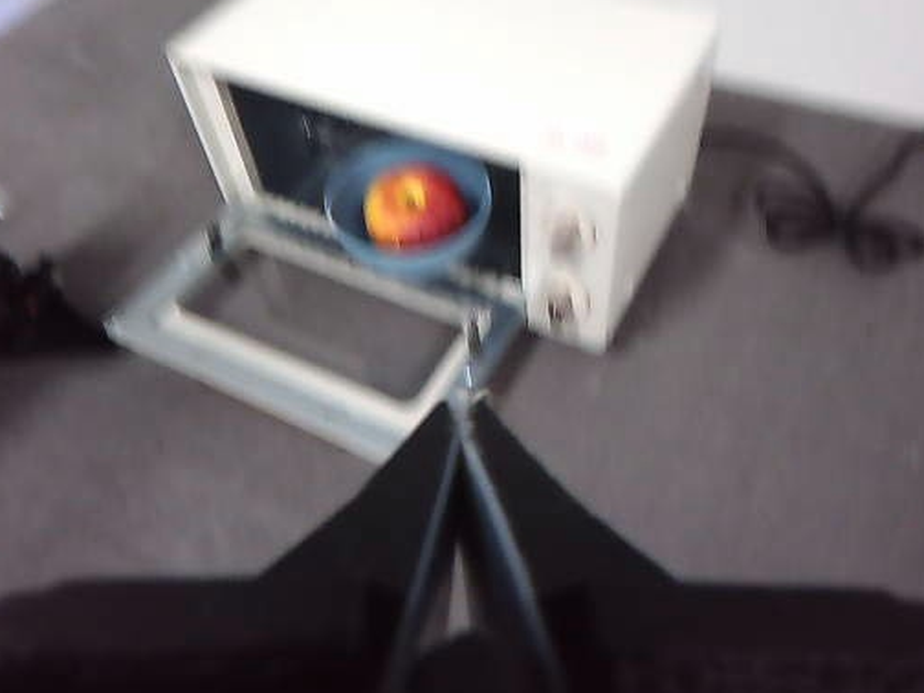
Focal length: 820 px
the apple at (x=415, y=208) real width: 69 mm
range to the blue bowl at (x=418, y=264): 554 mm
